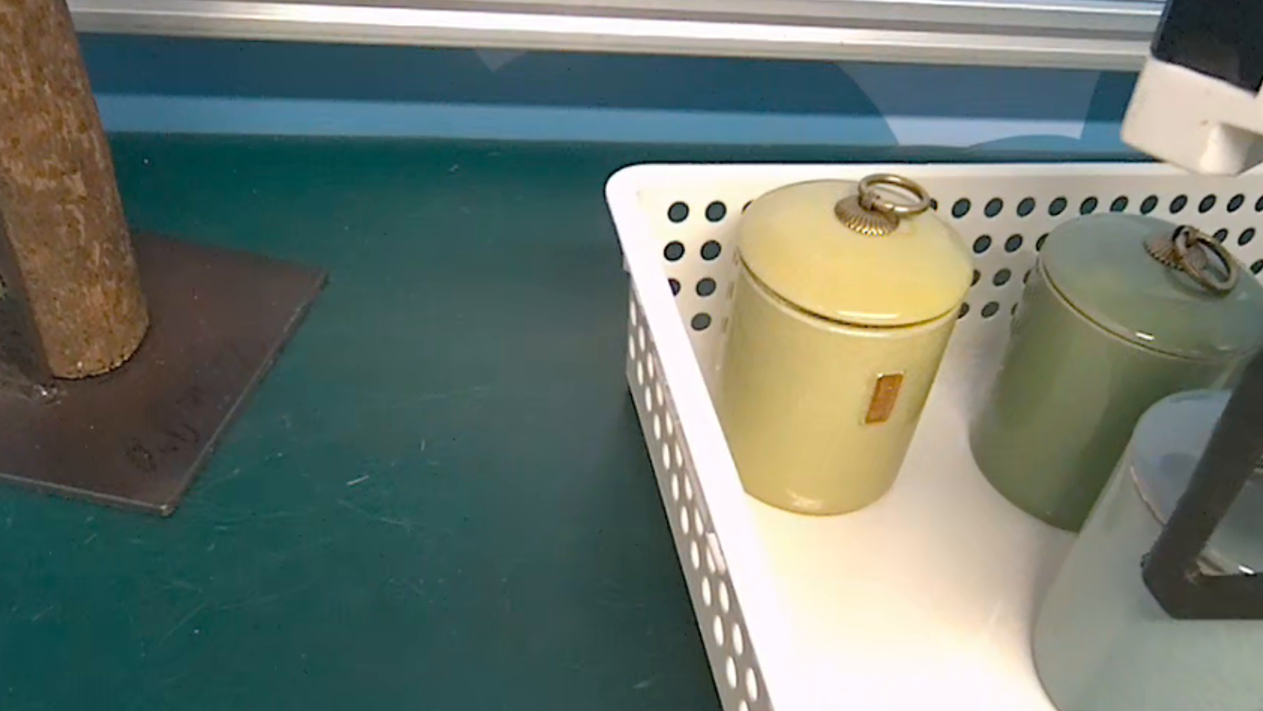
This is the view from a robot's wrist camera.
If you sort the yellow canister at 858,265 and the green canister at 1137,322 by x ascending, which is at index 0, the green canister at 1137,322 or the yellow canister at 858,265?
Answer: the yellow canister
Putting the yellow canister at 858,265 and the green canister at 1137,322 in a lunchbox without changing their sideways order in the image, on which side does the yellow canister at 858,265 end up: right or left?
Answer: left
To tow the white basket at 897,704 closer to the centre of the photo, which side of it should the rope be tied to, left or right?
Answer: left
